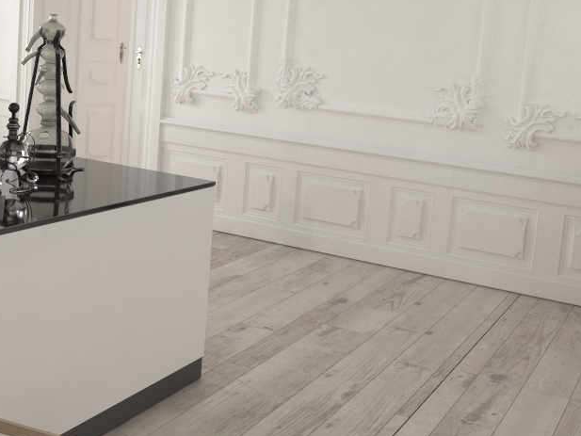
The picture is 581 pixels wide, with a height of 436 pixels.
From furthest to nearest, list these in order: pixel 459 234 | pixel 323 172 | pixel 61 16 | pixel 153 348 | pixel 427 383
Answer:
1. pixel 61 16
2. pixel 323 172
3. pixel 459 234
4. pixel 427 383
5. pixel 153 348

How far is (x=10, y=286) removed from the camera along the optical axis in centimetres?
266

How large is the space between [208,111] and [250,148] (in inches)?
18.3

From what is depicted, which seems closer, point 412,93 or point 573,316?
point 573,316

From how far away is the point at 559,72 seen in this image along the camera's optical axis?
5.04 metres

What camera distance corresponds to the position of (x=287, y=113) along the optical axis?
19.6ft

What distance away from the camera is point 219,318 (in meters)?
4.55

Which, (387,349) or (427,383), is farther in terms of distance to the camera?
(387,349)

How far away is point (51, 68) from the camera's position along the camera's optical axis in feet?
11.0

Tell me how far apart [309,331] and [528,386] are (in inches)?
45.6

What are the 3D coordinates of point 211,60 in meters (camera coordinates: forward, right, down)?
(6.21, -0.59, -1.18)

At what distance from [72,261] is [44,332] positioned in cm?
25

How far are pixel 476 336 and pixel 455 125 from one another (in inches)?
58.6

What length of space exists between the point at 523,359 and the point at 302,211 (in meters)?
2.21

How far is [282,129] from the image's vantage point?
6.02 metres

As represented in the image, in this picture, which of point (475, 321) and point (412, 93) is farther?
point (412, 93)

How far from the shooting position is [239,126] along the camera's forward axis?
20.3 feet

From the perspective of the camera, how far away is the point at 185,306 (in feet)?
11.7

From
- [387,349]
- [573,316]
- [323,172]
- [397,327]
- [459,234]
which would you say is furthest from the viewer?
[323,172]

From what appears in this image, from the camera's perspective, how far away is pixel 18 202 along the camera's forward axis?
293cm

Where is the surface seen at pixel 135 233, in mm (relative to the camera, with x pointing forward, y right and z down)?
(3166, -579, 53)

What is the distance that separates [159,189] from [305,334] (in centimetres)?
142

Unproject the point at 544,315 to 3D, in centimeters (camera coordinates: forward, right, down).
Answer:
(498, 152, 58)
